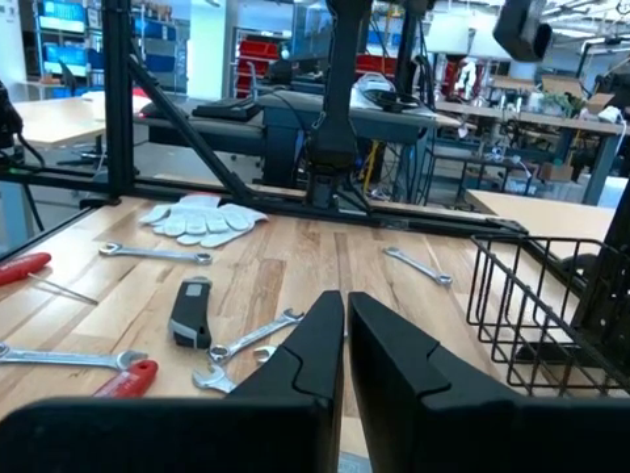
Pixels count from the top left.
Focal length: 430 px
Operator: How long would a straight line from point (160, 201) to point (578, 101) be (mm)? A rough figure will do.
Robot: 2989 mm
Operator: How long would a straight line from point (625, 125) to point (310, 166) be (mm)? A rough figure will do.
Robot: 2856 mm
Operator: How long would a straight line from point (190, 218) to point (137, 146) be (mm)? A rough figure will do.
Robot: 389 mm
Operator: So how far away from us is point (310, 166) in this picture (mm)? A rough figure will do.
Robot: 757 mm
Operator: Tell me the distance from the camera to point (578, 101). (in mm) A rough figure will do.
Robot: 2811 mm
Operator: Is point (137, 146) less than 700 mm away from where the picture was taken?
Robot: no
Operator: Along the viewing direction, how far away is point (625, 125) (mm)? A rough figure will do.
Robot: 2730 mm
